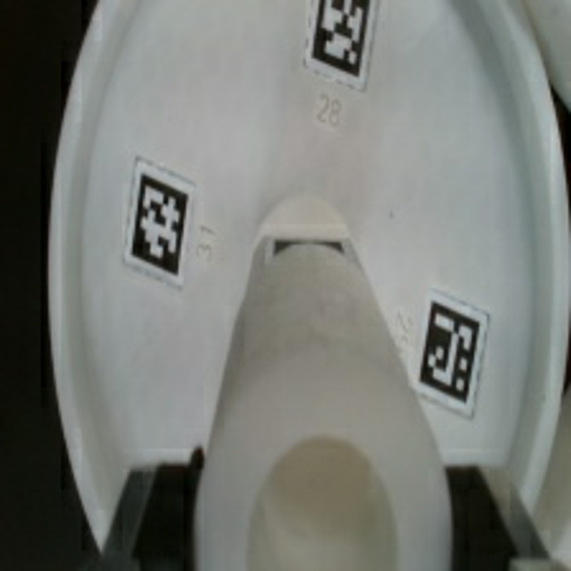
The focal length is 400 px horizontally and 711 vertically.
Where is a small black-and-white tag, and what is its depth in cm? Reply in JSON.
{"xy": [455, 332], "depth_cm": 16.4}
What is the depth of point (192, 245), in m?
0.168
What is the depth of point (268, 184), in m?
0.166
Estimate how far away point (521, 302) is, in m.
0.162
